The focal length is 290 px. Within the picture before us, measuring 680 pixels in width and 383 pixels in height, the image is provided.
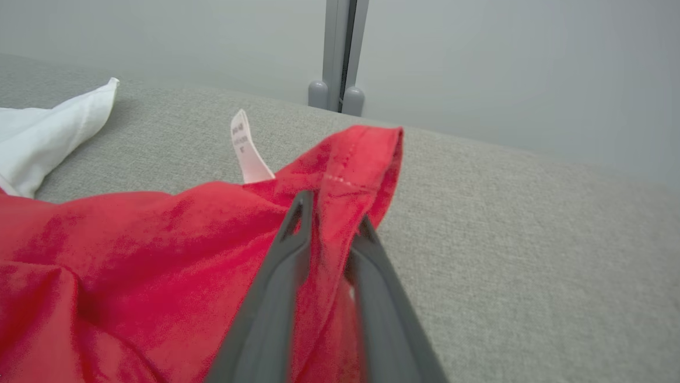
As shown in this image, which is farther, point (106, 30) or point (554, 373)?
point (106, 30)

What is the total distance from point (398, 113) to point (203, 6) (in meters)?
0.39

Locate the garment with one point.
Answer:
[132,257]

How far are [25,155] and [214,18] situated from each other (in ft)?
1.41

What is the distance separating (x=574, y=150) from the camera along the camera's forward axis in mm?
506

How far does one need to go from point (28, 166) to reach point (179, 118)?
105 millimetres

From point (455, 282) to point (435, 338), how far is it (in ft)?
0.11

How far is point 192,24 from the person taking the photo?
49.3cm

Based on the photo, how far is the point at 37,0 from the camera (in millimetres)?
518

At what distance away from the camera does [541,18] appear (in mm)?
379

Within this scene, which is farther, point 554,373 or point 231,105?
point 231,105

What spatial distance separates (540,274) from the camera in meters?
0.17

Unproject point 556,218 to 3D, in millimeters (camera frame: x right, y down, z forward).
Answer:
(152, 19, 203)

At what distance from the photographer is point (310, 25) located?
45.4 centimetres

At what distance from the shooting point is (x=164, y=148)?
0.20 m

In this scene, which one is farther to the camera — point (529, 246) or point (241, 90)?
point (241, 90)

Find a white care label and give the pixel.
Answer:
(246, 148)

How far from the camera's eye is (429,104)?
51.0 centimetres

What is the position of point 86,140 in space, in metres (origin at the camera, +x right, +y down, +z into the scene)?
(-0.184, -0.037, 0.193)
